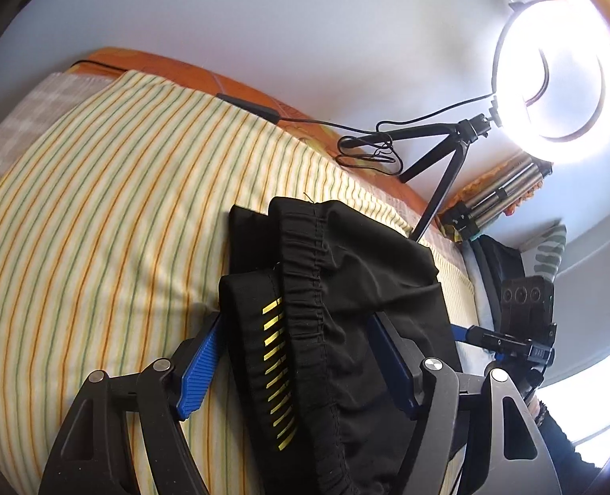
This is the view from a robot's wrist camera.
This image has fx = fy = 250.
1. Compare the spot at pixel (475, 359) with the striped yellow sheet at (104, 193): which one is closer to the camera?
I'd say the striped yellow sheet at (104, 193).
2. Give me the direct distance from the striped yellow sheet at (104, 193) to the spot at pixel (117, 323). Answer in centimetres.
approx 7.3 centimetres
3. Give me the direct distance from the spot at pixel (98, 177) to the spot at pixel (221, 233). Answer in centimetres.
That's roughly 8.7 centimetres.
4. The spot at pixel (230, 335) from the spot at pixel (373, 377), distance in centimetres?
10.7 centimetres or so.
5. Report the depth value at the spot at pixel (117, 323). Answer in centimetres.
That's 8.4 centimetres.
